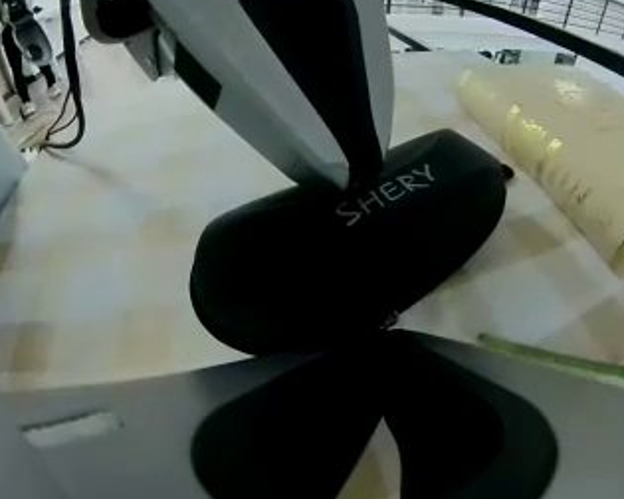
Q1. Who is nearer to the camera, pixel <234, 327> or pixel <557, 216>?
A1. Pixel <234, 327>.

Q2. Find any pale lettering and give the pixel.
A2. <391, 197>

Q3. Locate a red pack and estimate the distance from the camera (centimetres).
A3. I'd need a view that shows the red pack, and this one doesn't.

